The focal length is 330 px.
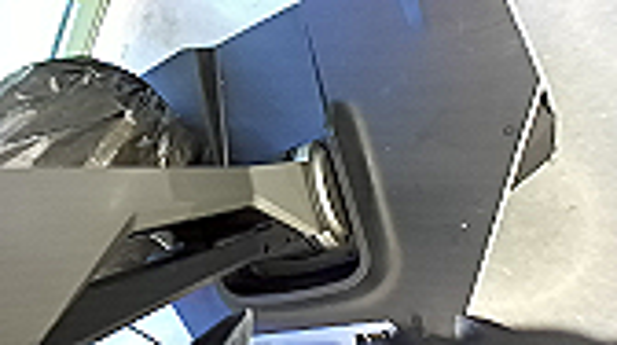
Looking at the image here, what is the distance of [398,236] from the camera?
1.238ft

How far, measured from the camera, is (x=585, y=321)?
1.797 ft

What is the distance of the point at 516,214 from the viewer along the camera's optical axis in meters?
0.597

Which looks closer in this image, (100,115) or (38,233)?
(38,233)

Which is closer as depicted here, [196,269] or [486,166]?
[196,269]

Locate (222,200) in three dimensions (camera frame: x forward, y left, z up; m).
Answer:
(0.233, 0.060, -0.019)

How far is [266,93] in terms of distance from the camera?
1.599 feet

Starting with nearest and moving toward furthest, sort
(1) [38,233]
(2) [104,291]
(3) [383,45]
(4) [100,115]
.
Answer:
(1) [38,233] → (2) [104,291] → (4) [100,115] → (3) [383,45]

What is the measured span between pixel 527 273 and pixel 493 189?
13.55 inches

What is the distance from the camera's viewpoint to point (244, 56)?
0.509 meters

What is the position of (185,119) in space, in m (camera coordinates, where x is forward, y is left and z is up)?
(0.536, 0.198, 0.086)

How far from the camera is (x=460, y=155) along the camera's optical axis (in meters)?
0.361

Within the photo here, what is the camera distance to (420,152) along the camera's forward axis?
14.81 inches

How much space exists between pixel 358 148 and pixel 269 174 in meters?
0.146

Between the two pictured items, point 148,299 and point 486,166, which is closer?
point 148,299

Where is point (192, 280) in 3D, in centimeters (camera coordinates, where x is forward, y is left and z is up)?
(20.7, 7.2, -6.8)

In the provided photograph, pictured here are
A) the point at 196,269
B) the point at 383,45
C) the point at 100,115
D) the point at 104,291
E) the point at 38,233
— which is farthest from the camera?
the point at 383,45

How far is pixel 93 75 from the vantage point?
369 millimetres

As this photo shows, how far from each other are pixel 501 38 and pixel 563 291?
0.464m

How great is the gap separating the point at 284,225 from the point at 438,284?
18.4cm

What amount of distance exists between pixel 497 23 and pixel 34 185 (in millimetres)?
418

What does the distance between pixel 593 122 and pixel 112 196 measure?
68.8 cm

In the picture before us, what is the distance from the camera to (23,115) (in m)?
0.319
